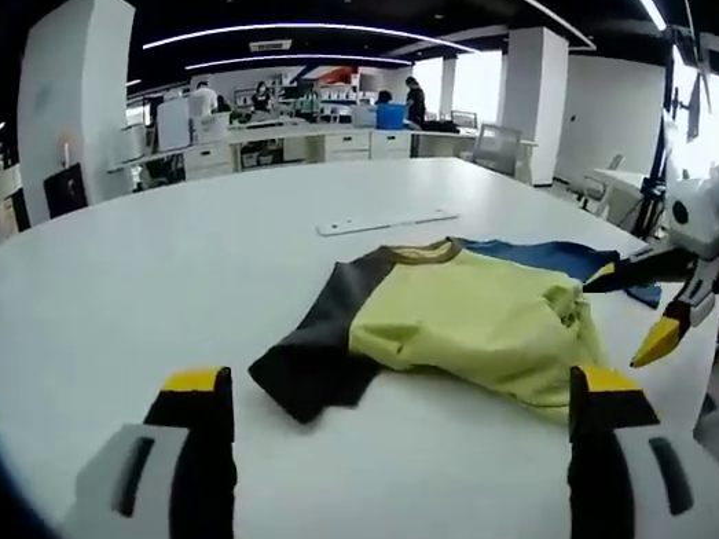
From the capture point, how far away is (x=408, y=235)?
0.51 m

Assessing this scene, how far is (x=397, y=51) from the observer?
5.55m

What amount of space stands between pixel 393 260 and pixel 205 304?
0.906 ft

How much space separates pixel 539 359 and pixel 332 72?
6.88 m

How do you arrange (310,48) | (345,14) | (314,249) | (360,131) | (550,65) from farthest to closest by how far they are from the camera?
(310,48), (345,14), (550,65), (360,131), (314,249)

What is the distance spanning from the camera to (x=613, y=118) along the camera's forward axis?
9.187 ft

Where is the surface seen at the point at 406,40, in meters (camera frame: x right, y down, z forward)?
(0.876, -5.150, 5.008)

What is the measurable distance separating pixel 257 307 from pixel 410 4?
4824 mm

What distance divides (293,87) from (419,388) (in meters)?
6.24

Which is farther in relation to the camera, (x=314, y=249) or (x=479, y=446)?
(x=314, y=249)

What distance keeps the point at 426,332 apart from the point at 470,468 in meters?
0.13

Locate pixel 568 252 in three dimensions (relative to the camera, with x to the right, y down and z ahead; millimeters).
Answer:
(384, -27, 437)

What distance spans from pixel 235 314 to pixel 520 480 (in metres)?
0.34

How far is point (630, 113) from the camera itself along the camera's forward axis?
8.124 feet

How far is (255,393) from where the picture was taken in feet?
0.79

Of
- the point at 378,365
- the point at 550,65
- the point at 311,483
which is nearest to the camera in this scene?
the point at 311,483

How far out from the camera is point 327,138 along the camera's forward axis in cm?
223.4

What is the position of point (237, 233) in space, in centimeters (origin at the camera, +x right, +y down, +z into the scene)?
(-23.9, -6.6, 52.5)

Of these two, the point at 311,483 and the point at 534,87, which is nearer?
the point at 311,483

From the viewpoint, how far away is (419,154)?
306.6cm

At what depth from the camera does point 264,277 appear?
40.2 centimetres

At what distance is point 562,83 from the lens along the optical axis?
10.093ft

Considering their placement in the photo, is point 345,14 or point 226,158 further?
point 345,14
